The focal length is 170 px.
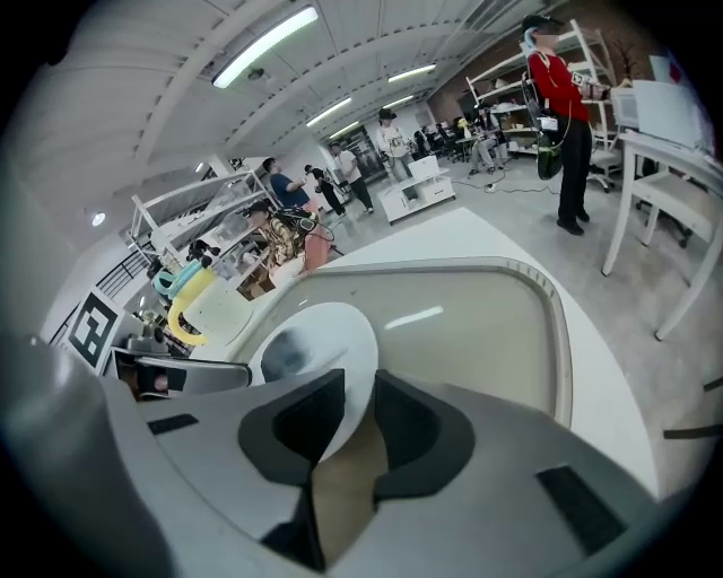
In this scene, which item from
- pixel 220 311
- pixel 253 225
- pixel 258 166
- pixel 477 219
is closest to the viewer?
pixel 477 219

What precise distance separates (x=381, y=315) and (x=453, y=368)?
78 mm

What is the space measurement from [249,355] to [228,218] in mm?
2370

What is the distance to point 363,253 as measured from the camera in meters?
0.276

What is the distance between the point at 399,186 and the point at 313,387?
8.207 feet

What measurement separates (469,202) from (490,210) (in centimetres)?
39.8

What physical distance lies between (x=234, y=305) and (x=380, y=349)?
1.010ft

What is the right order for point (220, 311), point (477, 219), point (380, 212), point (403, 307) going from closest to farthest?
1. point (403, 307)
2. point (477, 219)
3. point (220, 311)
4. point (380, 212)

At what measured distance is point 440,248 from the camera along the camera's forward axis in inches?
7.30

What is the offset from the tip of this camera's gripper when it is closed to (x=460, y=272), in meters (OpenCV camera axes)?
(0.100, -0.066, 0.038)

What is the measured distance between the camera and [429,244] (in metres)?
0.203

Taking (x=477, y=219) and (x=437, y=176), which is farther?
(x=437, y=176)

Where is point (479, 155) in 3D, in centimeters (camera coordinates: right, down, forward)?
(209.2, -229.8, 217.5)

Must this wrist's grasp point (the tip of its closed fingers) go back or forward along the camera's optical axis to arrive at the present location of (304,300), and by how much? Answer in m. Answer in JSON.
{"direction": "forward", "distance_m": 0.141}

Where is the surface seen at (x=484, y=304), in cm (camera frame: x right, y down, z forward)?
(9.3, 1.3, 11.1)

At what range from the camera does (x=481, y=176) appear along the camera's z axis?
217.6 cm

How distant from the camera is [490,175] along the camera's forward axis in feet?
6.775

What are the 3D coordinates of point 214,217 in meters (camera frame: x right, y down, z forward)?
(-1.760, -0.836, 1.606)

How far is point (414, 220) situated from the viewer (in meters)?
2.096

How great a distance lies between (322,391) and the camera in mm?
78

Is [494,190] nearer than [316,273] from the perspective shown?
No

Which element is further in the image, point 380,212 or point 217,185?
point 380,212

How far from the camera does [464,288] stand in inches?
5.12

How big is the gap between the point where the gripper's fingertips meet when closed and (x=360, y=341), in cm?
2.1

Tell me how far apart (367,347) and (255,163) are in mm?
5766

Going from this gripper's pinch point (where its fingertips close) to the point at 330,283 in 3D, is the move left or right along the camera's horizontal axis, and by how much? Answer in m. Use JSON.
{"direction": "left", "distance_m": 0.036}

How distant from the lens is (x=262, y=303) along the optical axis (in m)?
0.347
